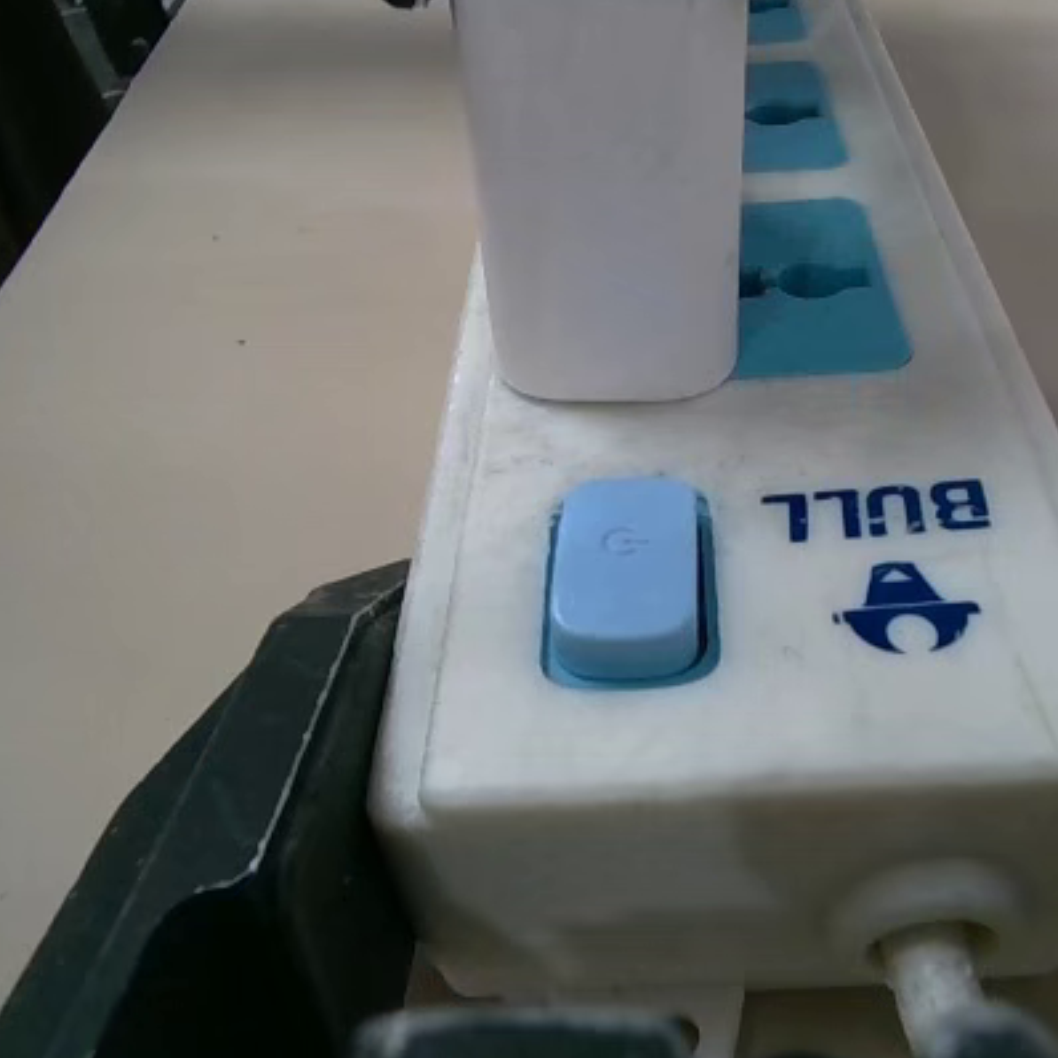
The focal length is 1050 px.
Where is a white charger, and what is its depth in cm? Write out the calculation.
Pixel: (604, 155)
Edge pixels: (471, 130), (740, 130)
Size in pixels = 740 − 471 = 269 px
Physical size ≈ 2.1 cm
Distance from the camera = focal length × physical size ÷ size in pixels = 1050 × 2.1 ÷ 269 = 8.2 cm
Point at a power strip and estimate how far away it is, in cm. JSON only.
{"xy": [894, 501], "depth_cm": 8.2}
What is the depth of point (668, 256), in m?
0.085
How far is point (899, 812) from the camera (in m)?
0.067
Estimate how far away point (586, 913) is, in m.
0.072
